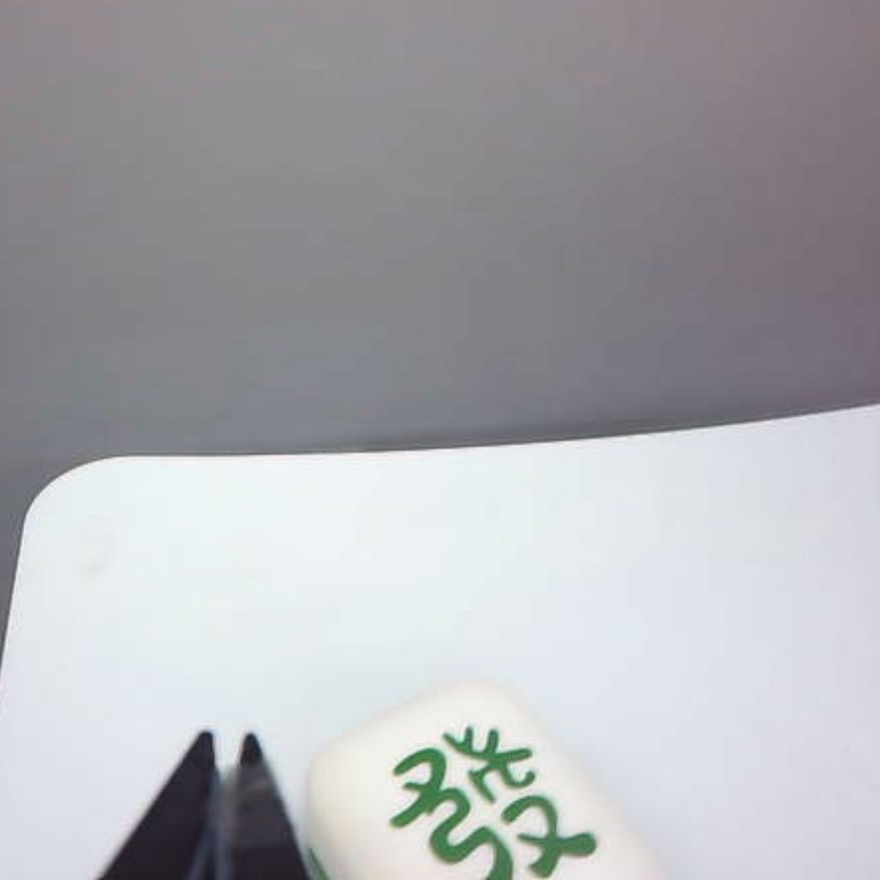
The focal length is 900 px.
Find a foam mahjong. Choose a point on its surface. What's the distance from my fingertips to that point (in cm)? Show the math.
Where the fingertips would meet: at (222, 767), depth ~ 9.5 cm
Foam mahjong: at (483, 809), depth ~ 27.0 cm
Ahead = object depth - fingertip depth = 27.0 - 9.5 = 17.5 cm
Right of the fingertips ~ 6.1 cm
Down from the fingertips ~ 8.3 cm
Total distance = sqrt(ahead**2 + right**2 + down**2) = sqrt(17.5**2 + 6.1**2 + 8.3**2) = 20.3 cm
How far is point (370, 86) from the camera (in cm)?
75.1
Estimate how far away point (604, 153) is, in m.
0.81
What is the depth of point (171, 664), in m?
0.39
